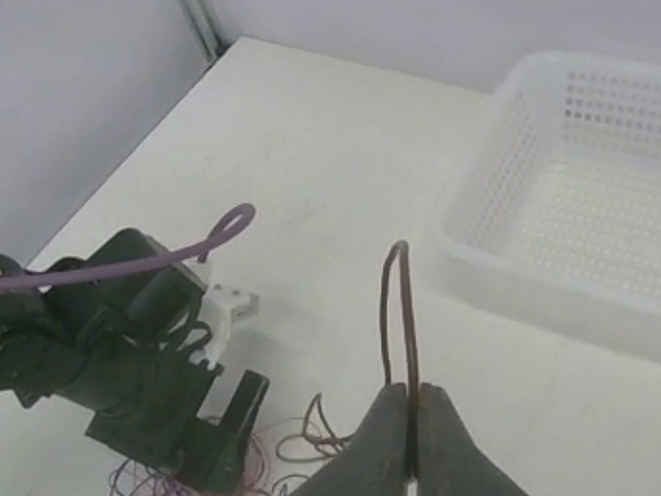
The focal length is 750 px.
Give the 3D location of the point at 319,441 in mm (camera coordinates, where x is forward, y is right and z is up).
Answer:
(665, -9, -173)

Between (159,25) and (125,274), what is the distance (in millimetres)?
646

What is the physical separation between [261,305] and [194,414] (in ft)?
0.712

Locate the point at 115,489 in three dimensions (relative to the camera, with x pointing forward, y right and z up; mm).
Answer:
(679, -191, -217)

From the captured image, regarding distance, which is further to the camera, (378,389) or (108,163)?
(108,163)

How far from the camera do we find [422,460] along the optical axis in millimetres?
100

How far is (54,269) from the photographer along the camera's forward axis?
0.495m

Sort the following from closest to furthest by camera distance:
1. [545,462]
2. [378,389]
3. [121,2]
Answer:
[545,462]
[378,389]
[121,2]

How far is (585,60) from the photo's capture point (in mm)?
736

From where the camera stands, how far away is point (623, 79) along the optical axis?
2.367ft

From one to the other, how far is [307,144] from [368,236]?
6.80 inches

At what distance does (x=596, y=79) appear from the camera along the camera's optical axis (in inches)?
29.01

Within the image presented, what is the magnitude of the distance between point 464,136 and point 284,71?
0.280 metres

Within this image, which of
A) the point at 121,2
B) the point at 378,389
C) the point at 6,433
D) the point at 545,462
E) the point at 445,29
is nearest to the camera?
the point at 545,462

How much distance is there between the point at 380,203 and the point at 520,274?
26.1 cm

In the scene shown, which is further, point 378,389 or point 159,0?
point 159,0

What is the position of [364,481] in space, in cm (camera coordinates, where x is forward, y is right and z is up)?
(9.2, 0.4, -2.9)

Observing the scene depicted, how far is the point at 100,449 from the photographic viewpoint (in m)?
0.712

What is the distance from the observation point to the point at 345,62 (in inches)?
39.41

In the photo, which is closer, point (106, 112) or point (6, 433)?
point (6, 433)

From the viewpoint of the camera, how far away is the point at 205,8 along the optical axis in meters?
1.084

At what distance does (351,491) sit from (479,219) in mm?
632

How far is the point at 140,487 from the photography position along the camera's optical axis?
0.674 metres
